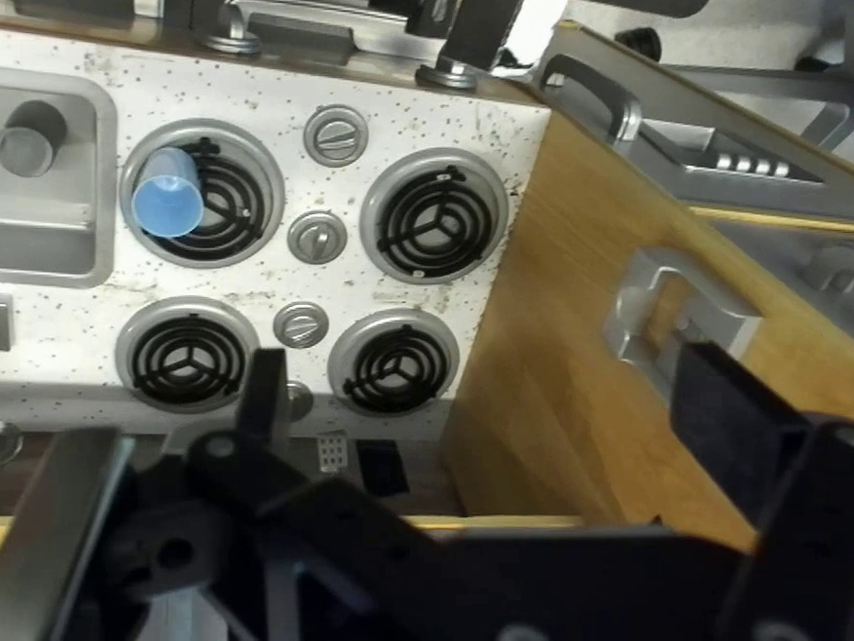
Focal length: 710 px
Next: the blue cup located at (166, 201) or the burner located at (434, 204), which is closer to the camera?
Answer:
The blue cup.
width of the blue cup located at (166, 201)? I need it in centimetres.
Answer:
4.6 cm.
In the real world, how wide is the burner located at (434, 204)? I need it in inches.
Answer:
5.1 in.
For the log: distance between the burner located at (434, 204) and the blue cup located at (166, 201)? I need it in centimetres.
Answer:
22.9 cm.
